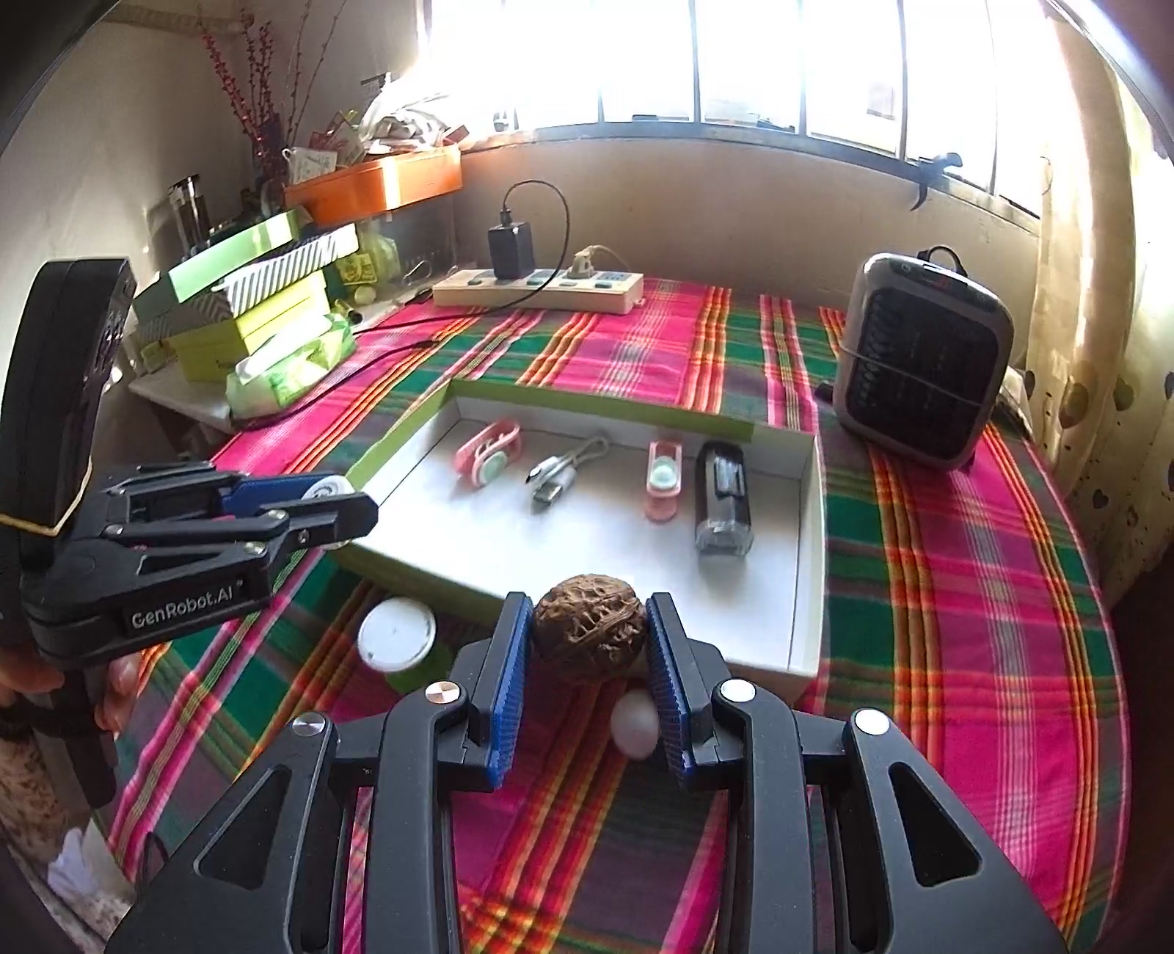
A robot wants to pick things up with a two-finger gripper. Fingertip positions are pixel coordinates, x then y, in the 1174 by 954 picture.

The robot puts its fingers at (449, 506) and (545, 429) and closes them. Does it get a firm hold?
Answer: No

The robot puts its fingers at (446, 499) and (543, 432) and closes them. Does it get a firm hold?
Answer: No

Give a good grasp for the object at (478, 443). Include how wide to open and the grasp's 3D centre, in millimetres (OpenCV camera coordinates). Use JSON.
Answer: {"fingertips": [[451, 454], [512, 492]], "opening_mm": 60, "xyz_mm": [-63, -13, 270]}

